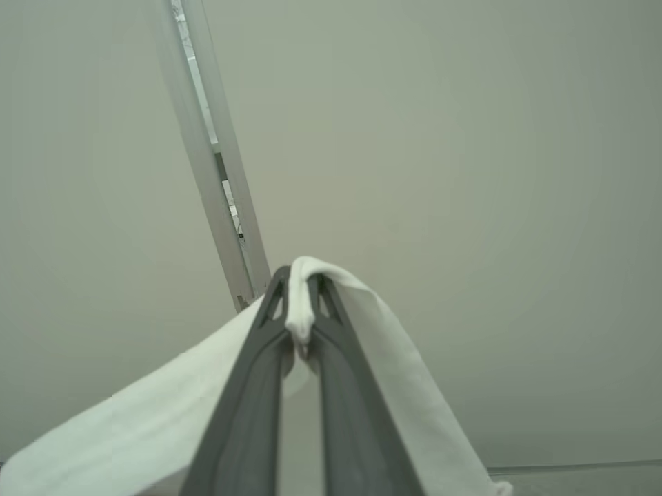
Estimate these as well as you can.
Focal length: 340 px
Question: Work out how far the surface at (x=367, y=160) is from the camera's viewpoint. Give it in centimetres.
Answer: Roughly 52.0 cm from the viewpoint.

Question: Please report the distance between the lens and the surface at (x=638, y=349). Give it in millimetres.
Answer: 595 mm from the camera.

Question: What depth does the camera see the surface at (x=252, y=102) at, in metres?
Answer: It's about 0.498 m away.

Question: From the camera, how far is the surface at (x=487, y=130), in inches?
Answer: Close to 19.7 in.

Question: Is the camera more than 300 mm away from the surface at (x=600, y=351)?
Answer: Yes

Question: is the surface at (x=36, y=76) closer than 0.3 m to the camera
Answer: No

